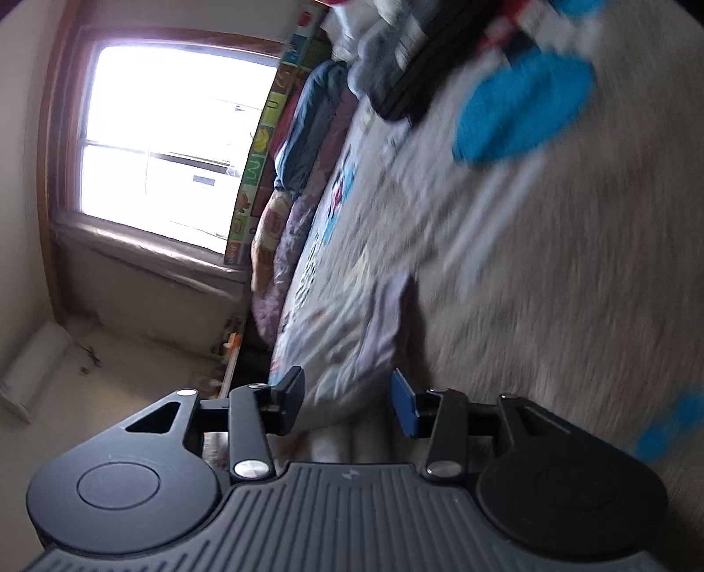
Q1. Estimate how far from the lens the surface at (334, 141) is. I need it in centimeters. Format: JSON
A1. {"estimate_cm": 107.3}

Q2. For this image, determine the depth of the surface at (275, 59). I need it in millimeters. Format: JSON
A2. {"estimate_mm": 1312}

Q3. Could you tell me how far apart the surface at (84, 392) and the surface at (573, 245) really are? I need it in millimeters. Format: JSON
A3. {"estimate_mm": 2600}

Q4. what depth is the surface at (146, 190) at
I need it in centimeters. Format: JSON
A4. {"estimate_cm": 167.3}

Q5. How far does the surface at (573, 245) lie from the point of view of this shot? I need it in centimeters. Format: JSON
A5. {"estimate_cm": 8.9}

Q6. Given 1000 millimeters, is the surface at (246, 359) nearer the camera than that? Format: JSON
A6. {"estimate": false}

